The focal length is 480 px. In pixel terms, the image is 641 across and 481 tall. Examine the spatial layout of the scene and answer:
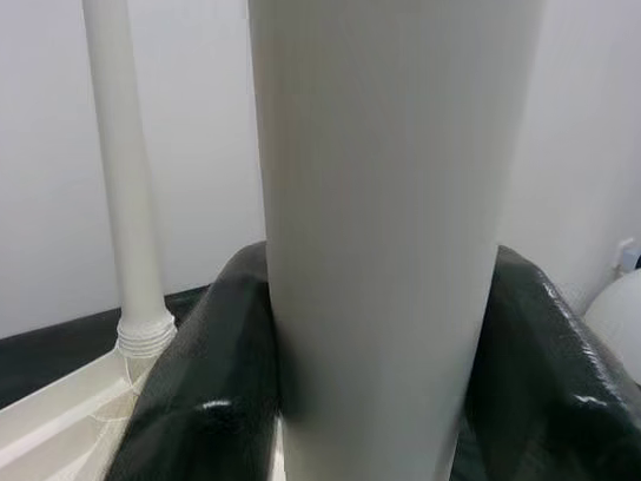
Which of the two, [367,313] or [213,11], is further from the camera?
[213,11]

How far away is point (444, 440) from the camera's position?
0.254 ft

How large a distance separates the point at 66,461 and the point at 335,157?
36.1cm

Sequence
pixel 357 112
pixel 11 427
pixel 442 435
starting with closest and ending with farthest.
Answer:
pixel 357 112, pixel 442 435, pixel 11 427

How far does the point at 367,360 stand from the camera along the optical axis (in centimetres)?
6.5

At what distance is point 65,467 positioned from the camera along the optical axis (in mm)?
327

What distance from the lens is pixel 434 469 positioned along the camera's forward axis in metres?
0.080

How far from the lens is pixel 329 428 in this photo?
2.91 inches

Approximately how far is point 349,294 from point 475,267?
0.017 meters

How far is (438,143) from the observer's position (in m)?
0.054

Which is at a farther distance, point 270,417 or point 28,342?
point 28,342

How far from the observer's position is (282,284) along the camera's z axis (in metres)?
0.067

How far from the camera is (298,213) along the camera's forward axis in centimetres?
6.1

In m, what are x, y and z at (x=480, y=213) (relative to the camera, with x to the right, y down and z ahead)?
(0.020, -0.003, 0.060)

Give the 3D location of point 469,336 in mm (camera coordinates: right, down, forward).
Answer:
(21, 13, 67)

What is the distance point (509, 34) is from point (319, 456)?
6.7 cm

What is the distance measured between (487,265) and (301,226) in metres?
0.026

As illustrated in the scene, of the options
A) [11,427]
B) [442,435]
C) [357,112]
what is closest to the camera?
[357,112]

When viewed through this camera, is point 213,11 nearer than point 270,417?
No

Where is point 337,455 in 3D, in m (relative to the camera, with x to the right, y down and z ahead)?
(0.003, 0.034, 0.076)

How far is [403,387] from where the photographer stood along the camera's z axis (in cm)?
6.7

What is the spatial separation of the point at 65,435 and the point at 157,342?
0.088m
